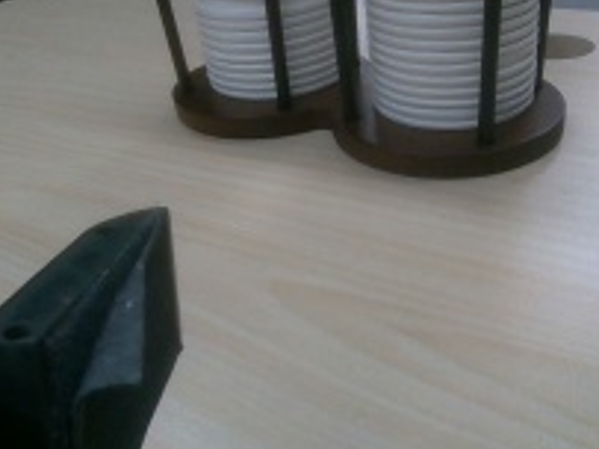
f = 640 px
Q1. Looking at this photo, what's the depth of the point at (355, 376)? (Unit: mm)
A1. 177 mm

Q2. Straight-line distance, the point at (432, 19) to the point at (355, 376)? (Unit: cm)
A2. 14 cm

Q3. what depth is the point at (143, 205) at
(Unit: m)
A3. 0.27 m

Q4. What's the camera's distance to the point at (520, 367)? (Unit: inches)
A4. 7 in

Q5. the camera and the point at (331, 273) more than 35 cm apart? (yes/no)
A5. No

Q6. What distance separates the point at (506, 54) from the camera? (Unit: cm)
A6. 25 cm

